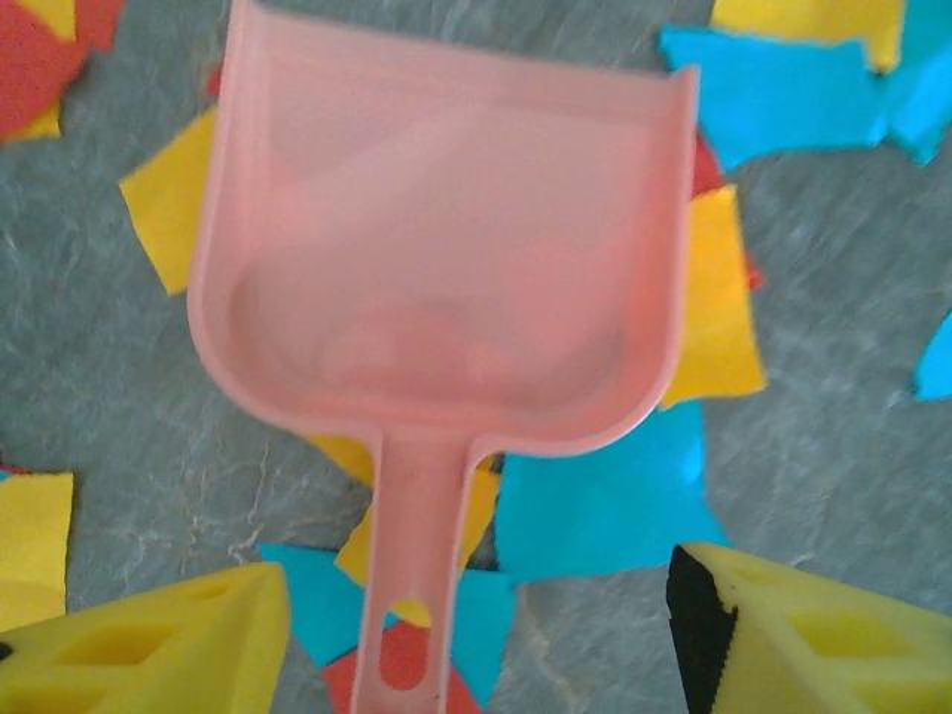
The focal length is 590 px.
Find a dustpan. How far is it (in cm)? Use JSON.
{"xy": [446, 283], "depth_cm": 19.0}
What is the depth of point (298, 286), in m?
0.186
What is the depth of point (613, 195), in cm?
19.3
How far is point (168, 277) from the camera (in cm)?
18.4
